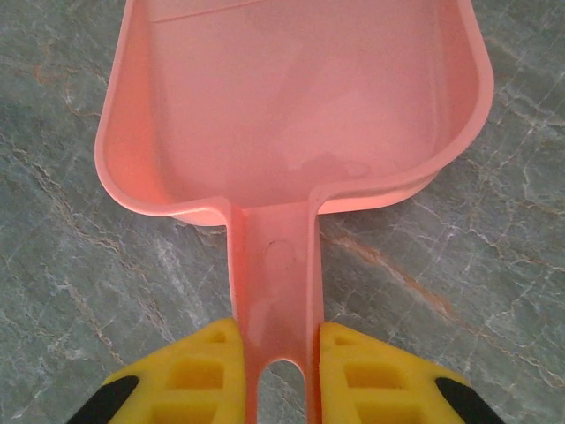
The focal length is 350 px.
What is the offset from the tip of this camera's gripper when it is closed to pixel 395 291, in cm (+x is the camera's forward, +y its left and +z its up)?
(4.4, -4.3, 0.2)

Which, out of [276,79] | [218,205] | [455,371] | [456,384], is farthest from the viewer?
[276,79]

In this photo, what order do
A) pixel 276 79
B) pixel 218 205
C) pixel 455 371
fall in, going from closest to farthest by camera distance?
pixel 218 205, pixel 455 371, pixel 276 79

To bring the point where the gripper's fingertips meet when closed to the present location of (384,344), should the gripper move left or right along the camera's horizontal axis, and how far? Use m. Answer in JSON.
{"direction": "right", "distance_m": 0.021}

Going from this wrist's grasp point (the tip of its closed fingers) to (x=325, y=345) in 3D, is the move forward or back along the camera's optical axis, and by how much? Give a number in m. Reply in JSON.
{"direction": "back", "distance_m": 0.018}

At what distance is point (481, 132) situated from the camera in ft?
0.474

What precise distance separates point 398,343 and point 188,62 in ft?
0.496

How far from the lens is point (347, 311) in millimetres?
139

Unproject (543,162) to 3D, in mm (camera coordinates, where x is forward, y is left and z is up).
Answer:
(138, -104, 19)

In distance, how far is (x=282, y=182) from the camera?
0.453ft

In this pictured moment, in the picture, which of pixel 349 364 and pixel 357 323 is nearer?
pixel 349 364

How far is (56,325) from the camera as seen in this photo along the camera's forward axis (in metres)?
0.159

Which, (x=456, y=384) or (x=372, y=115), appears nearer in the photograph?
(x=456, y=384)

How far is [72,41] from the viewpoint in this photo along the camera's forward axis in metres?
0.193

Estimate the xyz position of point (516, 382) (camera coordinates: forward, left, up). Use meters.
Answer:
(0.124, -0.084, -0.063)

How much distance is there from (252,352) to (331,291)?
7.3cm

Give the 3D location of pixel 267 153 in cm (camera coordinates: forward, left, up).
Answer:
(14.2, 0.8, 2.3)

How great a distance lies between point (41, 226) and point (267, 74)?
5.31 inches

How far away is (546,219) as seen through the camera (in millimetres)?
133

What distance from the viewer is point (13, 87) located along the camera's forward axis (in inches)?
7.61

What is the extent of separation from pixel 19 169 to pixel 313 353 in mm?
187

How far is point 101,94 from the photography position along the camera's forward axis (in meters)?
0.182

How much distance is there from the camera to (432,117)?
0.132 m

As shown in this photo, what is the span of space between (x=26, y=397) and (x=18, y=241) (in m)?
0.073

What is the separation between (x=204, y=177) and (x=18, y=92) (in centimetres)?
13.6

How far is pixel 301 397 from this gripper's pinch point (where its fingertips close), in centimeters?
5.8

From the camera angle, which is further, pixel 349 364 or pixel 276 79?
pixel 276 79
